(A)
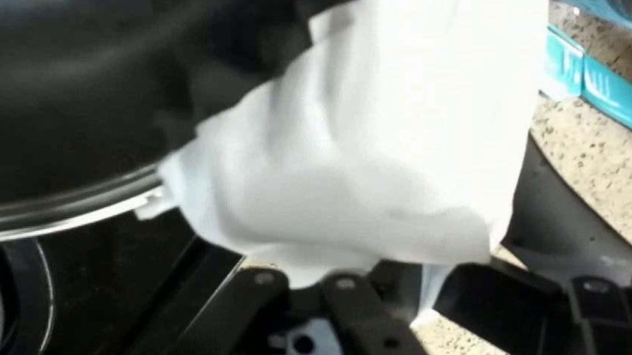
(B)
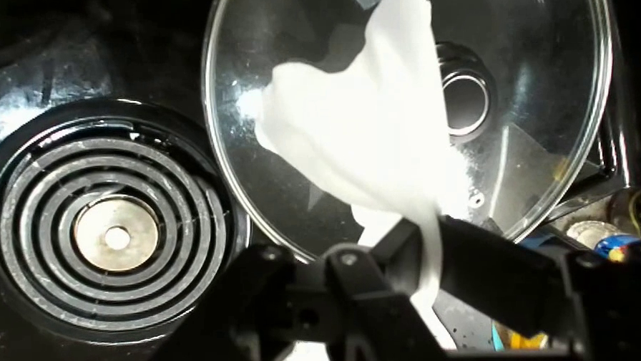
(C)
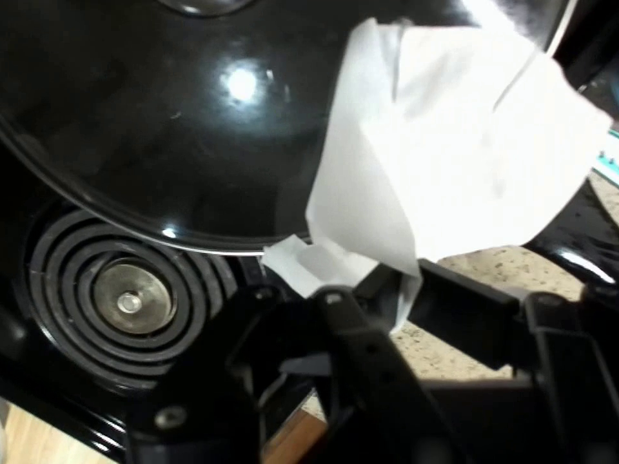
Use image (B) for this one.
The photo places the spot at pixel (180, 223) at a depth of 39.0 cm.
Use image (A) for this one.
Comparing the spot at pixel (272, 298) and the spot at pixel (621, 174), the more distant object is the spot at pixel (621, 174).
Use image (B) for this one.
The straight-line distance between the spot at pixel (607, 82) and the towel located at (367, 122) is 27.6 cm.
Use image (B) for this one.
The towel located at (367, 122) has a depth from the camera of 15.8 cm.
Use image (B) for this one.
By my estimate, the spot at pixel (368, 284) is 11.0 cm from the camera.
